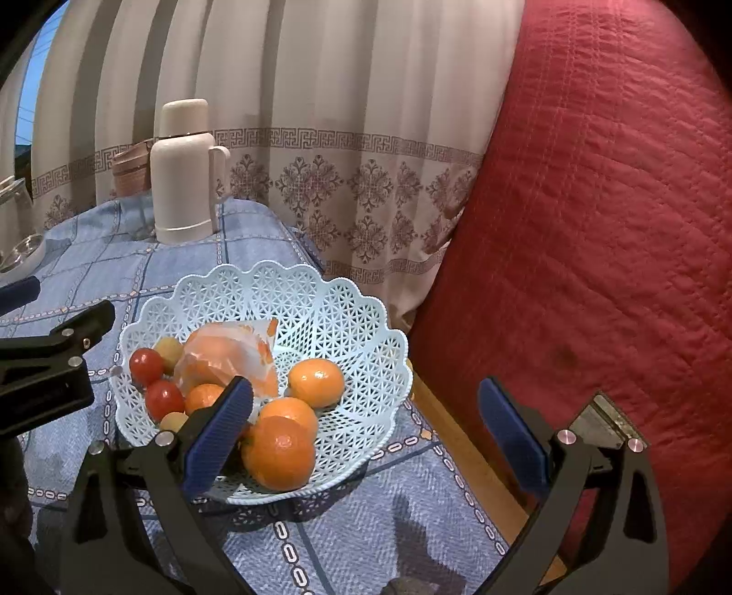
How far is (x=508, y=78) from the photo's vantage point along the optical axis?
28.39 inches

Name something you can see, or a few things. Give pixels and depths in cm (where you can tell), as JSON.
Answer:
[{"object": "orange-and-clear plastic packet", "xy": [224, 353]}, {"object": "pale blue lattice basket", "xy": [348, 321], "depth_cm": 24.8}, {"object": "cream thermos", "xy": [183, 174], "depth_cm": 34.5}]

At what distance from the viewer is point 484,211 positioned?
89.1cm

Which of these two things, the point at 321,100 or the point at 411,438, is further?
the point at 321,100

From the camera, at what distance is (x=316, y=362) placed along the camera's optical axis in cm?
20.0

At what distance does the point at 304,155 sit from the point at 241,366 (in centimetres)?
55.3

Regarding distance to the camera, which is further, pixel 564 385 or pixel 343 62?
pixel 564 385

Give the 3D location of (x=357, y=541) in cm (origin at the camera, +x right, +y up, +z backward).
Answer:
(-0.3, -13.7, -11.6)

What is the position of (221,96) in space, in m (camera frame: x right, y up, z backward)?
(-0.319, 0.458, -0.452)

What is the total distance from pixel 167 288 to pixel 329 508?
303 mm

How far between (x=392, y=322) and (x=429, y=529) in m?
0.96

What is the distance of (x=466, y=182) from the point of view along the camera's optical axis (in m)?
0.91

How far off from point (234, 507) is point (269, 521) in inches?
0.92

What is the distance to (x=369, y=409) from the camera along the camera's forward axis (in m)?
0.18

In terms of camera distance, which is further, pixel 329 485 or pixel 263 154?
pixel 263 154

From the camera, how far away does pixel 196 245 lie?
0.38 meters

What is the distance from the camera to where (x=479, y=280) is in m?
0.92

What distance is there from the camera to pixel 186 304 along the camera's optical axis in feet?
0.72
